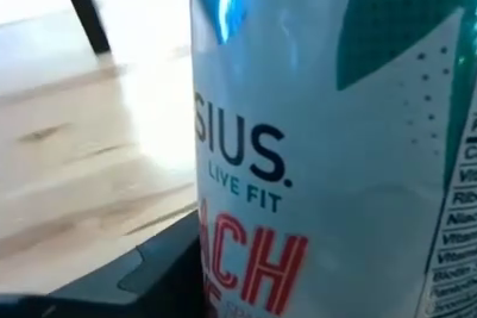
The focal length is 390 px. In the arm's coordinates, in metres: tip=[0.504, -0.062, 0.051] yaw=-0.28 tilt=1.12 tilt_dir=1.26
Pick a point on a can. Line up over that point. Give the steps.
Can: at (388, 42)
Where the gripper would land: (309, 300)
Offset right in the image ≈ -0.002 m
Offset up in the image ≈ -0.020 m, after correcting for the viewing angle (in raw pixels, the point is above the landing spot)
Image right, in the arm's axes = (cos(yaw), sin(yaw)) = (cos(-0.28), sin(-0.28)) = (0.961, -0.276)
Image up, in the arm's axes = (-sin(yaw), cos(yaw)) = (0.276, 0.961)
Move = offset right × image right + offset up × image up = -0.002 × (0.961, -0.276) + (-0.020) × (0.276, 0.961) = (-0.007, -0.019) m
Target = tip + move = (0.504, -0.062) + (-0.007, -0.019) = (0.497, -0.081) m
Distance to move = √((-0.007)² + (-0.019)²) = 0.02025 m
Lined up to begin with (within 0.02 m)? 0.02025 ≥ 0.02, so no
